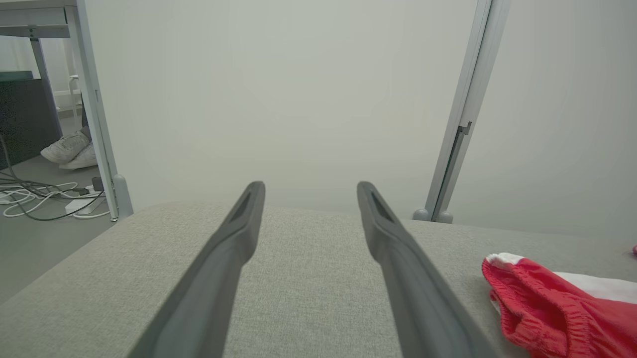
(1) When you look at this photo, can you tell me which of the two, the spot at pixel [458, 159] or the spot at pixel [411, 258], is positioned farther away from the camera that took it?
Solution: The spot at pixel [458, 159].
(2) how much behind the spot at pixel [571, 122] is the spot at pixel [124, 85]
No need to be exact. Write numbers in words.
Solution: Ten centimetres.
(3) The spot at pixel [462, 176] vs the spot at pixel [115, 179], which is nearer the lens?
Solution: The spot at pixel [462, 176].
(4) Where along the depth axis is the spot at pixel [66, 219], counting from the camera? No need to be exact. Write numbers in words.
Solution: One hundred one centimetres.
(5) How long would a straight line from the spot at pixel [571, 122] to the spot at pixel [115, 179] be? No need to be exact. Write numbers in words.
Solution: One hundred thirty-six centimetres.
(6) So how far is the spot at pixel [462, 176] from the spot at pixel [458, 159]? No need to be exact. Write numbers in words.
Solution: Six centimetres.
